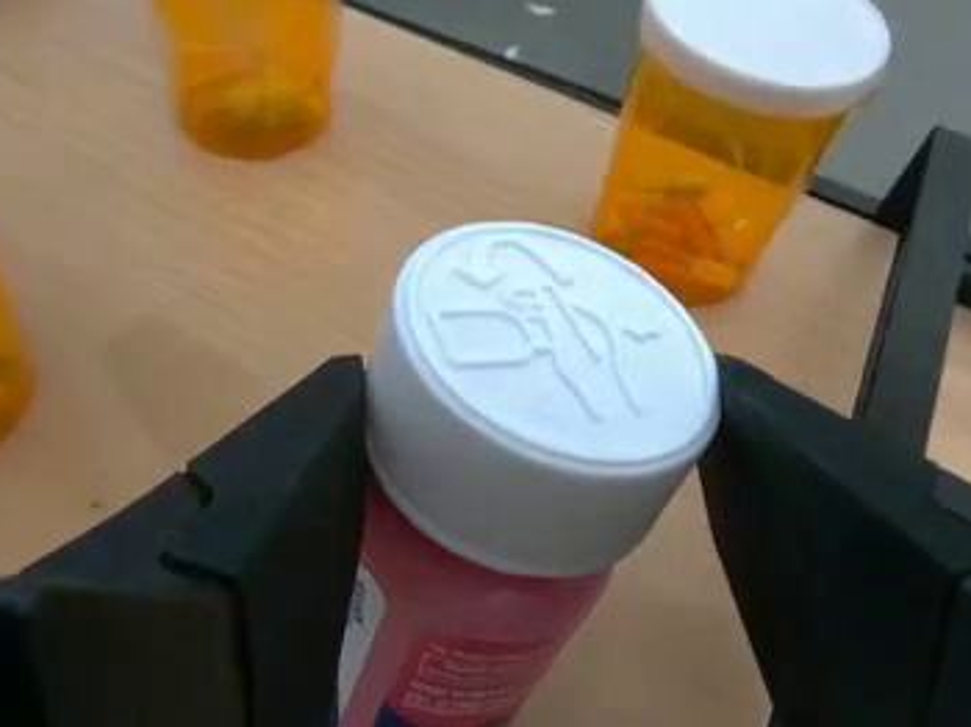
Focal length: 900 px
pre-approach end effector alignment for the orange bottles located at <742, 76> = 1.6 inches right, 1.0 inches up
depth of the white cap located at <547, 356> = 3.8 inches
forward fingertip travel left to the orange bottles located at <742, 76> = 2.4 inches
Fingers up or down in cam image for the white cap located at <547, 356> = up
